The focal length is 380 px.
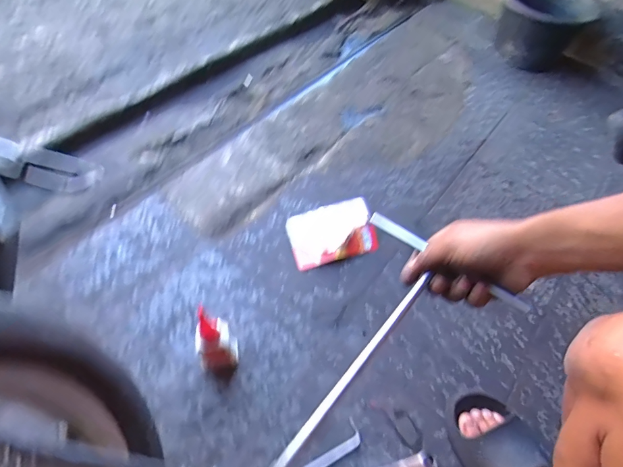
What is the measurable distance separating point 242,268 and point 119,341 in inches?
9.14

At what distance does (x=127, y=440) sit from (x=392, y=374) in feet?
1.285

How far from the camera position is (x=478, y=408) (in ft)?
1.922

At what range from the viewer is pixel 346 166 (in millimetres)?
929

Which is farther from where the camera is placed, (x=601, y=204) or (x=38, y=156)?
(x=38, y=156)

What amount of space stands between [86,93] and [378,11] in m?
1.040

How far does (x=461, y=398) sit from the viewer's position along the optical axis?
23.03 inches

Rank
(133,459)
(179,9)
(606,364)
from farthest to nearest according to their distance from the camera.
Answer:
(179,9) → (133,459) → (606,364)

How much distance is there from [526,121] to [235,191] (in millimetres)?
840

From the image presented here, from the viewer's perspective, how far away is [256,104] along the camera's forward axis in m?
1.068

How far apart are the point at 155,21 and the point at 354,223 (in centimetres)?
104.5

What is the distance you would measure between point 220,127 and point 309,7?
71.1 cm

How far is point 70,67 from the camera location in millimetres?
1134

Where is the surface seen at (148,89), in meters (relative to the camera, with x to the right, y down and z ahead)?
(-0.441, -0.394, 1.066)

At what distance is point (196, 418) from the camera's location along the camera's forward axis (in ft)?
1.921

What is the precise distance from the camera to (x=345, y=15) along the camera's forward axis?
1.451m

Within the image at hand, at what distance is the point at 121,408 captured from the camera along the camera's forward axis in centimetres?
45.8

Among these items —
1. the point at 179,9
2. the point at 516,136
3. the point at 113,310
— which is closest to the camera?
the point at 113,310

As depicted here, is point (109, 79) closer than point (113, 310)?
No

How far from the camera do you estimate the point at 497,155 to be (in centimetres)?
95.8

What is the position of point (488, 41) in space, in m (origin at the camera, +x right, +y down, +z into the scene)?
(0.586, -0.635, 1.224)

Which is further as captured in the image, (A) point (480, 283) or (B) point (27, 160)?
(B) point (27, 160)

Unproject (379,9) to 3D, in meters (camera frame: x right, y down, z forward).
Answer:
(0.259, -0.842, 1.418)
